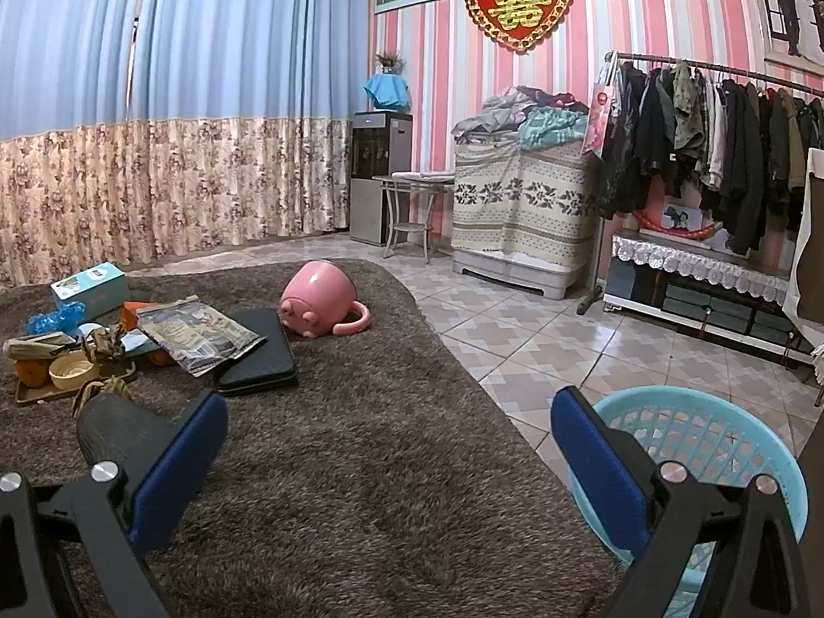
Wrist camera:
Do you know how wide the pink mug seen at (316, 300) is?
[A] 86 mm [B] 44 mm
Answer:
[A] 86 mm
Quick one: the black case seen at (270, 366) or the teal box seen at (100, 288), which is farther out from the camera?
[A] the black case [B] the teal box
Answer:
[B] the teal box
